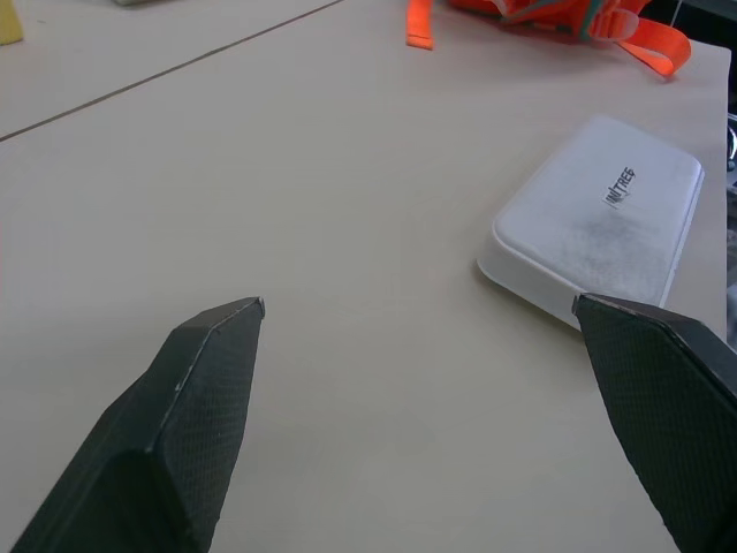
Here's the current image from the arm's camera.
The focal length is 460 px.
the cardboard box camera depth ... Not in this picture.
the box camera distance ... 9.0in.
